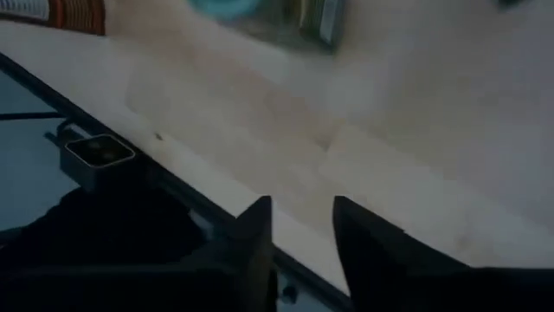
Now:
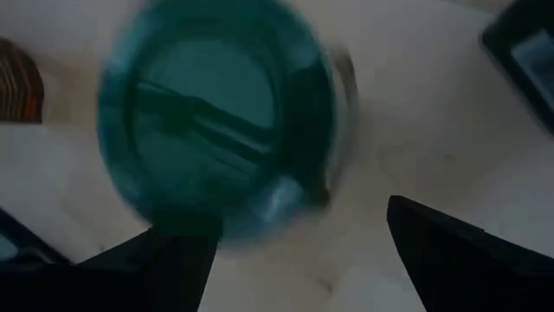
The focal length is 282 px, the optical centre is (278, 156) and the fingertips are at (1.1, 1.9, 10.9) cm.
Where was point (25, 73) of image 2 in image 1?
out of view
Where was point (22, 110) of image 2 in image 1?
[91, 21]
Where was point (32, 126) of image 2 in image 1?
[97, 38]
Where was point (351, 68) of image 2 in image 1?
out of view
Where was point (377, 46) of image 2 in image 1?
out of view
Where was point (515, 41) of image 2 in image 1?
out of view
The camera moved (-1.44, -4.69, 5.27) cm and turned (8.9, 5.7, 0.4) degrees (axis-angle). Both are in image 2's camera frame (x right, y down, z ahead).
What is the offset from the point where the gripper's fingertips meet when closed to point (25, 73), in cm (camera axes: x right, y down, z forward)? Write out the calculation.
Same point in image 1: out of view, so can't triangulate
Estimated depth ≈ 19.3 cm
Right of the camera ≈ -17.6 cm
Down from the camera ≈ -5.8 cm
From the fingertips = (right, down, depth) - fingertips = (-17.6, -5.8, 19.3) - (1.1, 1.9, 10.9) = (-18.7, -7.7, 8.4) cm
Between the fingers? no
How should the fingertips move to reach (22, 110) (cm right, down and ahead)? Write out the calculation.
Same point in image 1: (91, 21)
Lens distortion: small
Corrected for the turn = (91, 21) rotated by (-8.9, -5.7, -0.4) degrees = (60, 65)
Disparity in y = 65 - 110 = -45 px
Pixels from centre = 65 - 156 = -91 px
Depth = (focal length × move down - pixels from centre × move ahead) / disparity = (282 × (-4.69) - (-91) × 5.27) / (-45) = (-1322.58 - (-479.57)) / (-45) = -843.01 / (-45) = 18.7 cm
Right of the camera ≈ -17.3 cm
Down from the camera ≈ -3.1 cm
From the fingertips = (right, down, depth) - fingertips = (-17.3, -3.1, 18.7) - (1.1, 1.9, 10.9) = (-18.4, -5.0, 7.8) cm
Between the fingers? no
